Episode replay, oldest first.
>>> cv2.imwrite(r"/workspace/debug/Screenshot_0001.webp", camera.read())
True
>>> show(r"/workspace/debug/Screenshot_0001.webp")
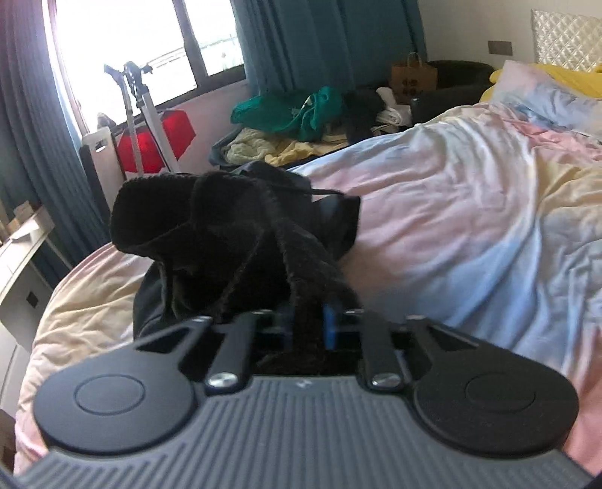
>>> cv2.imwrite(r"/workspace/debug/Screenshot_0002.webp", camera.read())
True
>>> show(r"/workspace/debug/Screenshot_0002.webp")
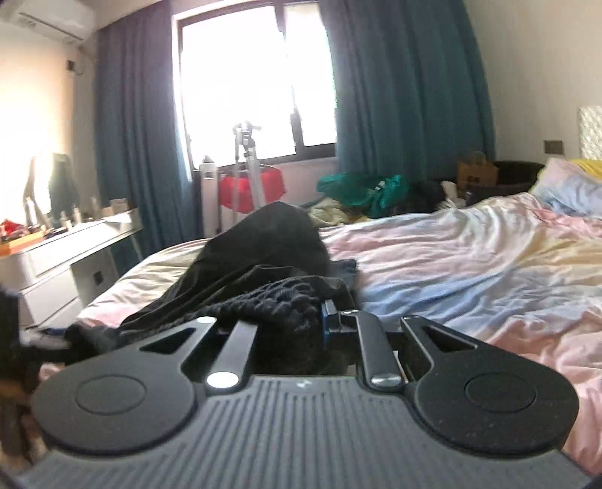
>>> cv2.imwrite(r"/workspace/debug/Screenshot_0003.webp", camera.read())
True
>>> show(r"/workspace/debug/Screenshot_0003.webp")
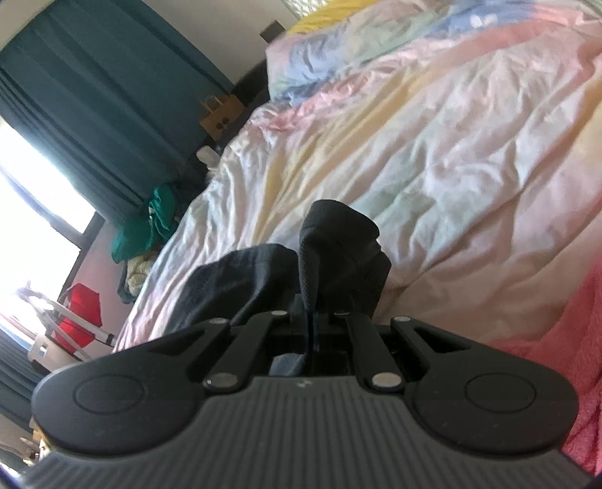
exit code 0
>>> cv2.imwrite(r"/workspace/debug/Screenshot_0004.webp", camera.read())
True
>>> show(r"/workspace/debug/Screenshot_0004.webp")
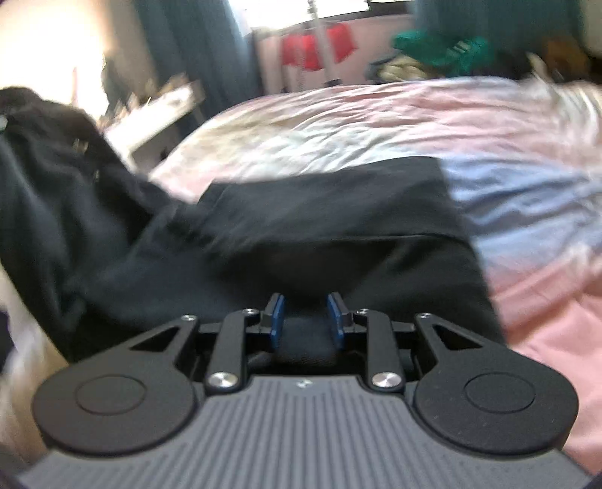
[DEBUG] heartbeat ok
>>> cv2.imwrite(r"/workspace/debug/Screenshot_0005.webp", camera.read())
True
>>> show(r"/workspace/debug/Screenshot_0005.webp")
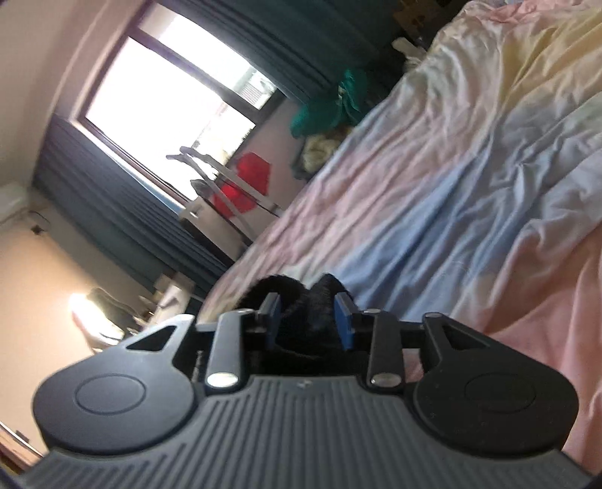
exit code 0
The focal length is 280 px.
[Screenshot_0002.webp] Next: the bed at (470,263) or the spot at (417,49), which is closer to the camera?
the bed at (470,263)

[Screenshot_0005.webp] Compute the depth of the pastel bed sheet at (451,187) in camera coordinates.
approximately 304 millimetres

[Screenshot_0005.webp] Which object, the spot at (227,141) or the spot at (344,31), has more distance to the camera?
the spot at (227,141)

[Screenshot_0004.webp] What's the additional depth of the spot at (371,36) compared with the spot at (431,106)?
approximately 912 millimetres

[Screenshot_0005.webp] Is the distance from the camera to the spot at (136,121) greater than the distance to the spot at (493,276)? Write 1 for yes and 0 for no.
1

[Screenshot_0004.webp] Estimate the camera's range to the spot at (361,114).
approximately 531 millimetres

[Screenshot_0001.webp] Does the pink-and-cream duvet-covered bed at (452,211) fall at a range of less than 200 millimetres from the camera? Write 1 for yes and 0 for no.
0

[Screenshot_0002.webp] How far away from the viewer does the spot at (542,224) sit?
approximately 603 millimetres

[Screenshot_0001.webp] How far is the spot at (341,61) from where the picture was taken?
approximately 1448 millimetres

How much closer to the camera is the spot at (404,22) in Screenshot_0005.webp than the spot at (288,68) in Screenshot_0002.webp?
699 millimetres

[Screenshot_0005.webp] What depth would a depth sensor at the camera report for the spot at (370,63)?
approximately 1229 millimetres

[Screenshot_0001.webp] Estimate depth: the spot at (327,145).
approximately 1243 millimetres

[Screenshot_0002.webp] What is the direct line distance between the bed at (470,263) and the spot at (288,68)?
approximately 1977 millimetres

